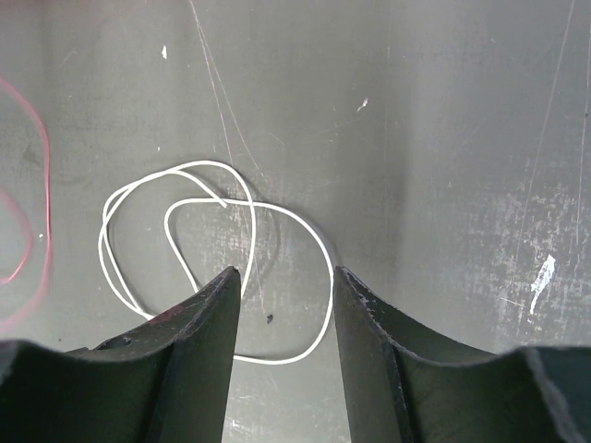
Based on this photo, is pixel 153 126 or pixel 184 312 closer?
pixel 184 312

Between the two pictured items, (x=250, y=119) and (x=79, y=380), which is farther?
(x=250, y=119)

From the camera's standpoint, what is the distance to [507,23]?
0.142 metres

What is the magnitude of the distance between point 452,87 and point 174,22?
14.5 centimetres

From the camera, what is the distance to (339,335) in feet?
0.417

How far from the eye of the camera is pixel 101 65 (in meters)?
0.212

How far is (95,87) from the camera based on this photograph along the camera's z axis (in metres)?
0.216

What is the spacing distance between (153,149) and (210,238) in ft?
0.202

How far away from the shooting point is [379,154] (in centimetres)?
16.8

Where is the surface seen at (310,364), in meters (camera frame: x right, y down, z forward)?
(0.008, 0.077, 0.199)

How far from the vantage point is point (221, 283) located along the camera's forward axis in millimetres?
118

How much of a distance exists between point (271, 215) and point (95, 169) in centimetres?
12.3

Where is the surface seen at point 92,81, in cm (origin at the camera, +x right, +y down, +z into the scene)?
(-12.2, -8.6, 21.6)

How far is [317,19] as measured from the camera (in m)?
0.167

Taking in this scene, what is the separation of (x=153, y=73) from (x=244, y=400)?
0.198 metres

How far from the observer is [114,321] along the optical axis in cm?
24.5

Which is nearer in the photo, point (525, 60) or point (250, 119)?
point (525, 60)
